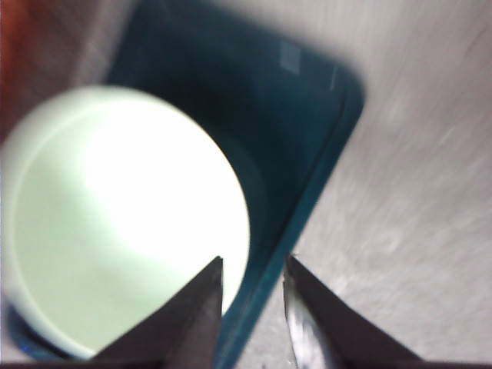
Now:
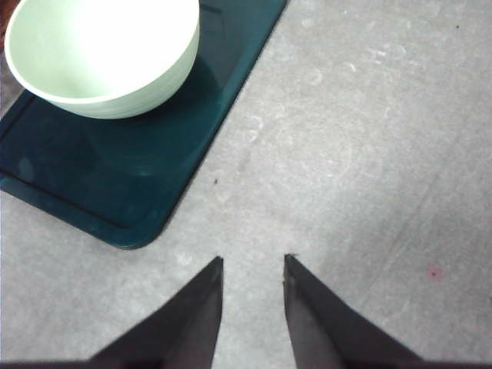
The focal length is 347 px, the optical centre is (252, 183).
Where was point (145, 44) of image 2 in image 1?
[172, 193]
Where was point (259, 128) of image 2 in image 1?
hidden
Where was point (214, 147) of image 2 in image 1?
[260, 324]
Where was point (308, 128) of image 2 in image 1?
[374, 311]
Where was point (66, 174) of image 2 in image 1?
hidden
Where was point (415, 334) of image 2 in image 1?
out of view
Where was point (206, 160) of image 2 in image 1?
[252, 340]
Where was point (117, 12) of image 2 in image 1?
[131, 166]
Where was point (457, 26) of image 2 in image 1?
out of view
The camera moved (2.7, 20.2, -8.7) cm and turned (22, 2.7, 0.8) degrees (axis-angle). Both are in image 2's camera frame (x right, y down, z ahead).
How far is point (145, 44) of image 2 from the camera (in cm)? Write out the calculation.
Match in image 1: (172, 193)
Lens distortion: small
Corrected for the turn = (172, 193) rotated by (-22, -2.7, -0.8) degrees = (147, 338)
Parallax in y = 338 - 44 = 294 px
Pixels from centre = 338 - 183 = 155 px
Depth = (focal length * move down - pixels from centre * move ahead) / parallax = (347 * 20.2 - 155 * (-8.7)) / 294 = (7009.4 - (-1348.5)) / 294 = 8357.9 / 294 = 28.4 cm
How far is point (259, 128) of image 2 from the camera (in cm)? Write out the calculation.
Match in image 1: hidden, so can't triangulate
Depth by eye: about 27.0 cm
